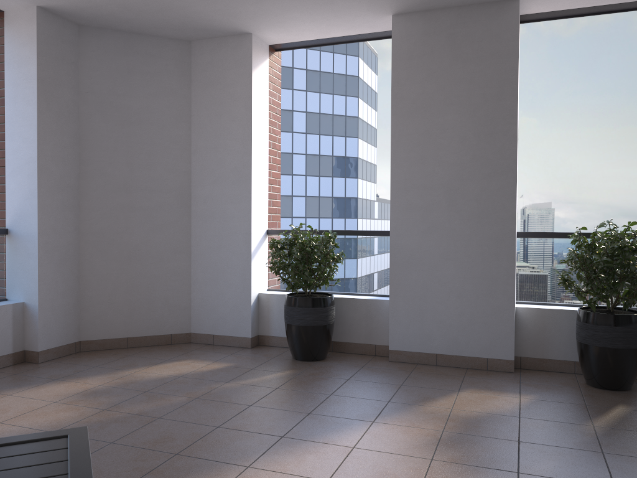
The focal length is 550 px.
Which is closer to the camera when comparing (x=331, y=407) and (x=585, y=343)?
(x=331, y=407)

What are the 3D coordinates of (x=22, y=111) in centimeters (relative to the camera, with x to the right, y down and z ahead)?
(-243, -105, 452)

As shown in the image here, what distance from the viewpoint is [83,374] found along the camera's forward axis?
420 cm

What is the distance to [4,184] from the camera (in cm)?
460

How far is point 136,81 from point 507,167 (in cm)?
337

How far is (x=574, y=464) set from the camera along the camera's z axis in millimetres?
2661

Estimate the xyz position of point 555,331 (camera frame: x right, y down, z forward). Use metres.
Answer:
(1.87, 0.73, 4.35)

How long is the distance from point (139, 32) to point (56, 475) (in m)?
4.46

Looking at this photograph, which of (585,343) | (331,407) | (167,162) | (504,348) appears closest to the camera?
(331,407)

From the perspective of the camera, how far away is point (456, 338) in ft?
14.7

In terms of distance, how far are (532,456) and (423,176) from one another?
7.89ft

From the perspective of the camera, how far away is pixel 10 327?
4431 mm

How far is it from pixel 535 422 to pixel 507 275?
1361 mm

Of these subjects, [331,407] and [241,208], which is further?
[241,208]

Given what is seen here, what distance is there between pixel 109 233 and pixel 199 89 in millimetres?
1590

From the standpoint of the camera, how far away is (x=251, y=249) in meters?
5.10

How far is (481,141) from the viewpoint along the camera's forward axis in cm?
437

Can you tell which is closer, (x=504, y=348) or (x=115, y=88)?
(x=504, y=348)

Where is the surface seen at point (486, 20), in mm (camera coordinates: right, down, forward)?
(1323, -1714, 4337)

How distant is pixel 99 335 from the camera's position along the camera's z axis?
4999 mm

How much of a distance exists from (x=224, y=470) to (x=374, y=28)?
387cm

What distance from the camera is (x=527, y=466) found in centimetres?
264

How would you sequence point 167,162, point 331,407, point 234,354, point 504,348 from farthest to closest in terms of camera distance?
point 167,162 > point 234,354 > point 504,348 > point 331,407
